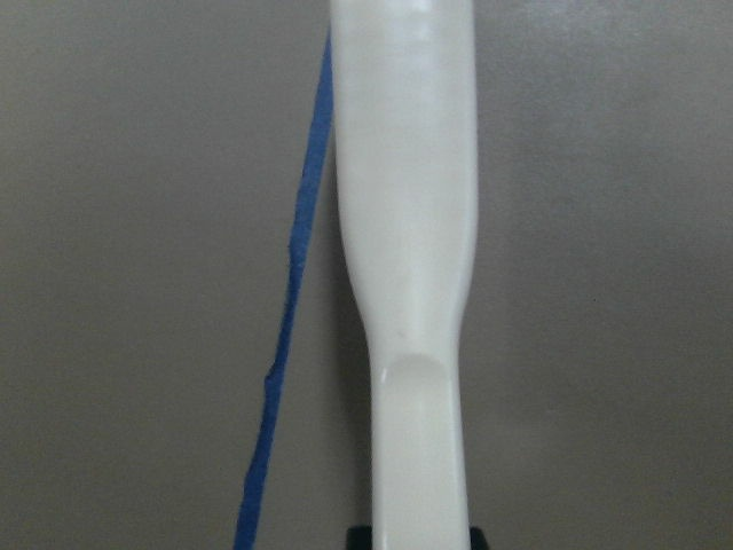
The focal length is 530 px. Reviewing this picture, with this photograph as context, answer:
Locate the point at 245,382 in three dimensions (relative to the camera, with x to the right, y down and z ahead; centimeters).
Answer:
(-5.8, 5.2, 25.2)

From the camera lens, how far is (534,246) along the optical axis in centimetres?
23.2

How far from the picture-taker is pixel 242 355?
0.830 feet

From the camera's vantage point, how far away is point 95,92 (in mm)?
275

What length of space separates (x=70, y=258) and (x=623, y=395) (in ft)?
0.893

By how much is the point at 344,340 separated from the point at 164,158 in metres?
0.129

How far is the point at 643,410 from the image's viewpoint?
0.221 metres

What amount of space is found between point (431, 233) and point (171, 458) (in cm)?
17.8

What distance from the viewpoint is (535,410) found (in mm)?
228

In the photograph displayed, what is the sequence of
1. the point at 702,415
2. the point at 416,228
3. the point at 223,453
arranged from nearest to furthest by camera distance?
the point at 416,228
the point at 702,415
the point at 223,453

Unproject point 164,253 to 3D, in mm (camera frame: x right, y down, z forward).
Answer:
(-101, -10, 263)

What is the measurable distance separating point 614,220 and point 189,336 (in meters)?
0.202

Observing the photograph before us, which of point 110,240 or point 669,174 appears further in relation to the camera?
point 110,240

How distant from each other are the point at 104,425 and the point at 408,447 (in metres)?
0.184

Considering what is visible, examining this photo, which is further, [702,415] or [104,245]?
[104,245]

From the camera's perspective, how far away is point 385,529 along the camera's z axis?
0.474ft

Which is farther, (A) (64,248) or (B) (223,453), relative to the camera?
(A) (64,248)

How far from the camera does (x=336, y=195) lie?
0.250m

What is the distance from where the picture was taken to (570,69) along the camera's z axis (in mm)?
232

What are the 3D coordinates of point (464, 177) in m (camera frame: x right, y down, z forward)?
(0.032, -0.032, 0.176)

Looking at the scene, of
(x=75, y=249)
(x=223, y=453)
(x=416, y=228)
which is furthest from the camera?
(x=75, y=249)

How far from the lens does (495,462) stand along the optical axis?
9.05 inches

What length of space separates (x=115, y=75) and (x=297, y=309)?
6.15 inches
